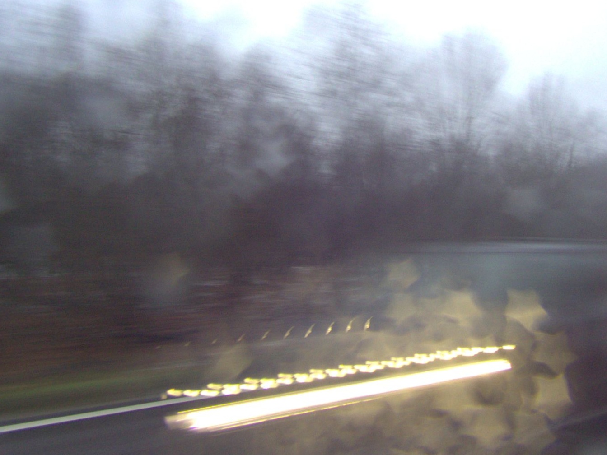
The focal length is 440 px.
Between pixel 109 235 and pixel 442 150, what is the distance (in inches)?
520

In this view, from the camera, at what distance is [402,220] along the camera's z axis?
14.6 m

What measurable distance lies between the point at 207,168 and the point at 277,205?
3067mm

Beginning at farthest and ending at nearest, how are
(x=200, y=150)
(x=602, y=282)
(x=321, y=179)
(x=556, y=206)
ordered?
(x=556, y=206), (x=321, y=179), (x=200, y=150), (x=602, y=282)

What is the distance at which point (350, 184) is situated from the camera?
1452 cm

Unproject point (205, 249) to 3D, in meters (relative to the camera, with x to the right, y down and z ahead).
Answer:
(-2.05, 0.46, 9.68)

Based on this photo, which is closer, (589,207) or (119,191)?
(119,191)

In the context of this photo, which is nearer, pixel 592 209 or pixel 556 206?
pixel 592 209

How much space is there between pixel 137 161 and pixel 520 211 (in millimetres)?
16610

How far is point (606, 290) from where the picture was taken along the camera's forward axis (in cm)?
420

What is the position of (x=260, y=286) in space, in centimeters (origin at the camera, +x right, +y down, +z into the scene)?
(-123, 165, 1304)

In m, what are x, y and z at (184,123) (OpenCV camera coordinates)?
(-2.55, -2.16, 9.97)

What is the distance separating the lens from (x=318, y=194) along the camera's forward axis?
14567 millimetres

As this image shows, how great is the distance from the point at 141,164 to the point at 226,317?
8.85m

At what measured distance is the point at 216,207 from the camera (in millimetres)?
11368

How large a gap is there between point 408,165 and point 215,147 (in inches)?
451

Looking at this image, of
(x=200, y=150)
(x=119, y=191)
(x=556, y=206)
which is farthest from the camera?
(x=556, y=206)

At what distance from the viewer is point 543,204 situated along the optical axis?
1644 centimetres

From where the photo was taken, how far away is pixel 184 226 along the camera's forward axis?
1002cm

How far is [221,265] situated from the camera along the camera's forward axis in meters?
14.4

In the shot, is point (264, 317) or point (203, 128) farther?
point (264, 317)

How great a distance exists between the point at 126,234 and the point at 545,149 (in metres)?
17.3

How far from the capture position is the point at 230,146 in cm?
1152
